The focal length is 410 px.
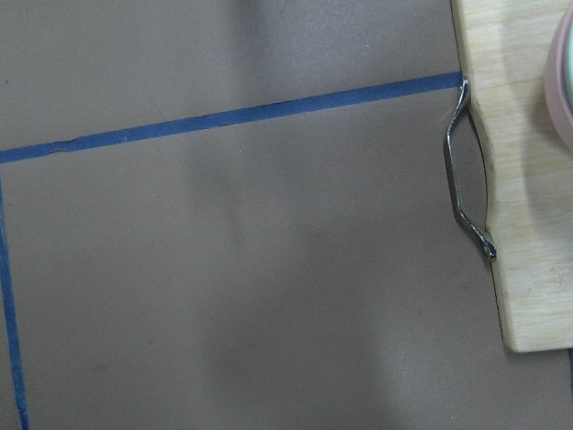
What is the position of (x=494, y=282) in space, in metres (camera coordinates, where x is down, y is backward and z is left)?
(0.045, -0.271, -0.136)

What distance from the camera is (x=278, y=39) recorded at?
293 mm

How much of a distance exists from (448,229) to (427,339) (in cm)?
7.6

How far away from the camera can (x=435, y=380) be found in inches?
11.02

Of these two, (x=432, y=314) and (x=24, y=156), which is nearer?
(x=432, y=314)

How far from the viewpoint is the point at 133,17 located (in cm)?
30.9

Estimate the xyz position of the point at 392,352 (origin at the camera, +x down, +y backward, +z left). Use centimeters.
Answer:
(9.5, -28.4, -7.2)

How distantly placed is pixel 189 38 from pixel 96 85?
80 millimetres

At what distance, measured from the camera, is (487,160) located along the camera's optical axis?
0.873 ft

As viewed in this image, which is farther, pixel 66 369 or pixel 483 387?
pixel 66 369

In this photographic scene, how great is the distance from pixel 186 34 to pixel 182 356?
23.7 cm

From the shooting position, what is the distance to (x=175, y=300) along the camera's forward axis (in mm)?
306

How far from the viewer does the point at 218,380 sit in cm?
30.2

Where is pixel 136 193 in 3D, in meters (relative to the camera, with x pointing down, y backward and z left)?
(-0.015, -0.310, 0.113)

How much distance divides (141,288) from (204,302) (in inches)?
1.98

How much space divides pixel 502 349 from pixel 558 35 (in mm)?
192

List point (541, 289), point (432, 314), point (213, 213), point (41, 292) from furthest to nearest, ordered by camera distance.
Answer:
point (41, 292) > point (213, 213) > point (432, 314) > point (541, 289)

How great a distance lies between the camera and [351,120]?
28.7 centimetres

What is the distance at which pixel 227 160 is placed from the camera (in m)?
0.300

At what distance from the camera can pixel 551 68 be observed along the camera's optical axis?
21.2 cm

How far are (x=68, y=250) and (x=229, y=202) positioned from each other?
0.133 meters

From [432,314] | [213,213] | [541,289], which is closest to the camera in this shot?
[541,289]

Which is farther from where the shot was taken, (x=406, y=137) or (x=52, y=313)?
(x=52, y=313)
